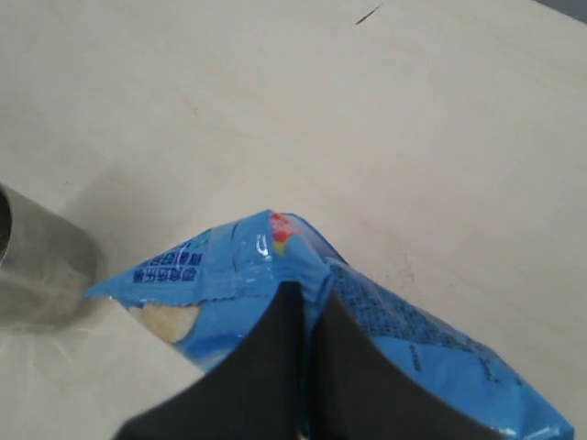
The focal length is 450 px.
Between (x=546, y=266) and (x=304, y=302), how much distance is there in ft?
0.629

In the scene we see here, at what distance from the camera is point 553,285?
24.1cm

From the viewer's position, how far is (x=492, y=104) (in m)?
0.282

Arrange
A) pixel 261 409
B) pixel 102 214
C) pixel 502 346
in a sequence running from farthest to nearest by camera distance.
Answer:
pixel 102 214, pixel 502 346, pixel 261 409

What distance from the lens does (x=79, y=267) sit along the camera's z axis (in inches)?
9.37

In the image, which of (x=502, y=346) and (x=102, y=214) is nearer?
(x=502, y=346)

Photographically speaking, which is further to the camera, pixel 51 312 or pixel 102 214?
pixel 102 214

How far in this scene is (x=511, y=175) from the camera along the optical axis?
26.5 centimetres

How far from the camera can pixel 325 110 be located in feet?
0.956

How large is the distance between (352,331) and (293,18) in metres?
0.275

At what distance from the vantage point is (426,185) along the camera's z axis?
0.878ft

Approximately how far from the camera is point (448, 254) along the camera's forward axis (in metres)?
0.252

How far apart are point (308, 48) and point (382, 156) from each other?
3.73 inches

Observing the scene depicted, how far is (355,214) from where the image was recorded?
26.5cm

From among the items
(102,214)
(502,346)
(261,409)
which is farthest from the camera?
(102,214)

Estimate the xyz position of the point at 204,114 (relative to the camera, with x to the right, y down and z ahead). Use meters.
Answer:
(-0.058, -0.058, 0.298)

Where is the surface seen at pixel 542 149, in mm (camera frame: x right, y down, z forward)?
(147, -31, 269)

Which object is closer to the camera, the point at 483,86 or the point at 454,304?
the point at 454,304

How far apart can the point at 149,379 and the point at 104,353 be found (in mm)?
30

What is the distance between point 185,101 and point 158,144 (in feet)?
0.116

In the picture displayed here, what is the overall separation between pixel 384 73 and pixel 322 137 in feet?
0.200

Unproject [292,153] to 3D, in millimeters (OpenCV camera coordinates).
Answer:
(0, -30, 283)

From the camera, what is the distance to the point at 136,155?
290mm
